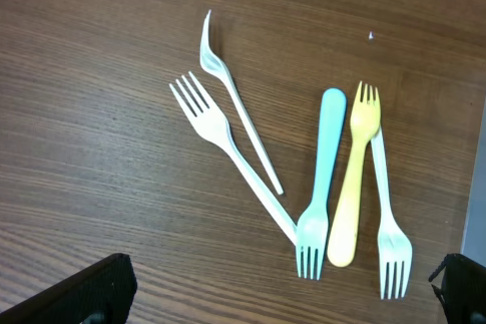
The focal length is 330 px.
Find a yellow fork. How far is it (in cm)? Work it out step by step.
Location: (366, 108)
Endpoints: (339, 266), (371, 86)
Size in pixels = sqrt((371 - 339)^2 + (266 - 86)^2) = 183 px
Physical size ≈ 15.8 cm
Depth = focal length * physical size / size in pixels = 330 * 15.8 / 183 = 28.5 cm
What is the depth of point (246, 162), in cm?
26.8
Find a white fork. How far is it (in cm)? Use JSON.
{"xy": [395, 247], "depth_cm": 26.1}
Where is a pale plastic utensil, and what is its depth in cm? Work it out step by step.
Location: (313, 220)
Endpoints: (305, 277), (333, 88)
Size in pixels = sqrt((333 - 305)^2 + (277 - 88)^2) = 191 px
Physical size ≈ 15.9 cm
Depth = focal length * physical size / size in pixels = 330 * 15.9 / 191 = 27.5 cm
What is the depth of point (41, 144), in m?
0.256
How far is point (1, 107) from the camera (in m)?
0.259
